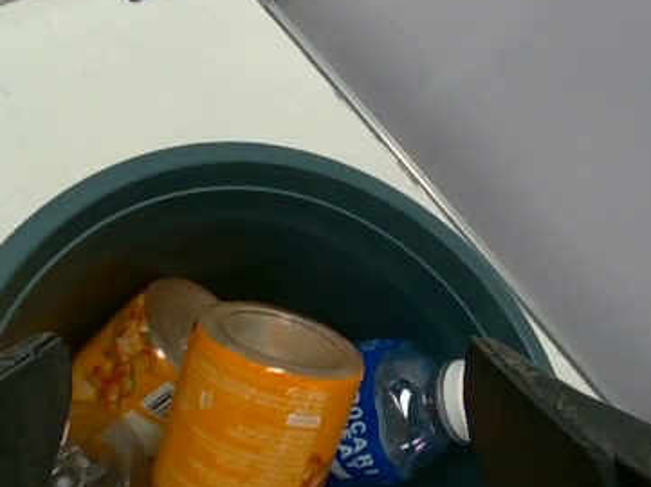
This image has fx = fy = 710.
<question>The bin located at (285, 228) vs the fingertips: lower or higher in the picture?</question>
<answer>higher</answer>
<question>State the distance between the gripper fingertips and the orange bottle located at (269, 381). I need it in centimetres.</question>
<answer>8.0</answer>
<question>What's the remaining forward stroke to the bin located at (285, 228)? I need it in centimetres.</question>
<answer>12.3</answer>
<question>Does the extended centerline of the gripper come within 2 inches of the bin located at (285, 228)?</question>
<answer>no</answer>
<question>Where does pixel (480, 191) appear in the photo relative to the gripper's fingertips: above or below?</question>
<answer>above</answer>
